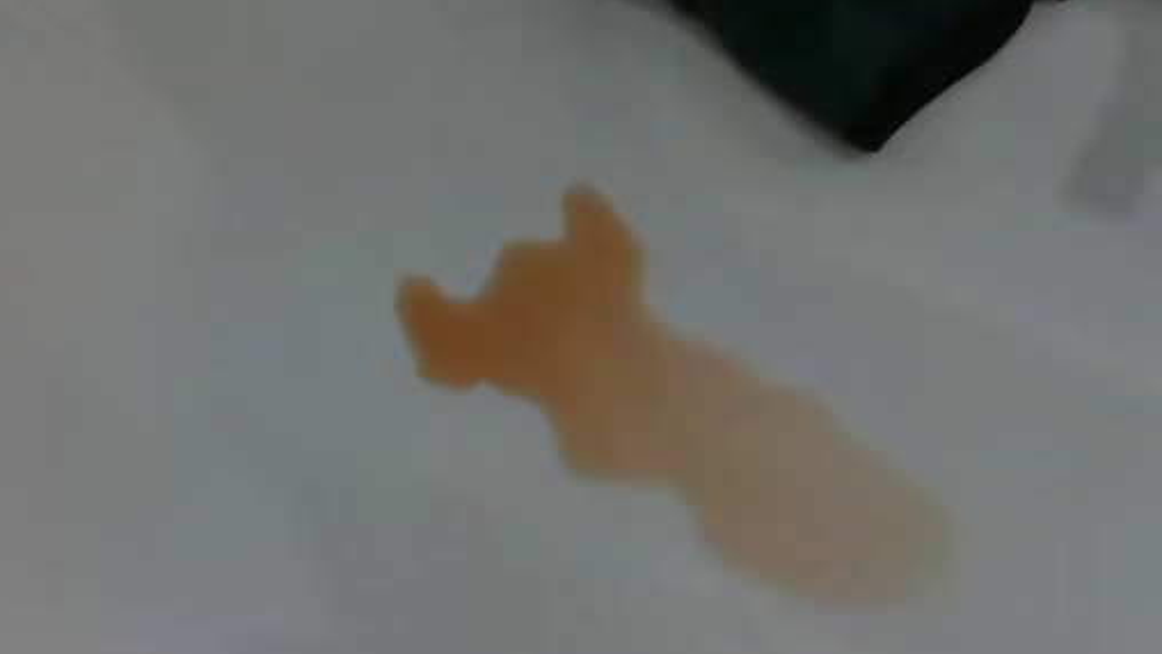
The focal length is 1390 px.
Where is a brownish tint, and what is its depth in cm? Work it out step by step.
Pixel: (792, 499)
Edges: (494, 270), (859, 603)
Size in the image = √((859 - 494)² + (603 - 270)²) = 494 px
Actual size ≈ 9.9 cm
Depth = focal length × actual size / size in the image = 1390 × 9.9 / 494 = 27.9 cm
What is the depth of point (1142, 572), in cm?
28.6
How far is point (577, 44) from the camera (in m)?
0.313
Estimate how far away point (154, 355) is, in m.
0.269
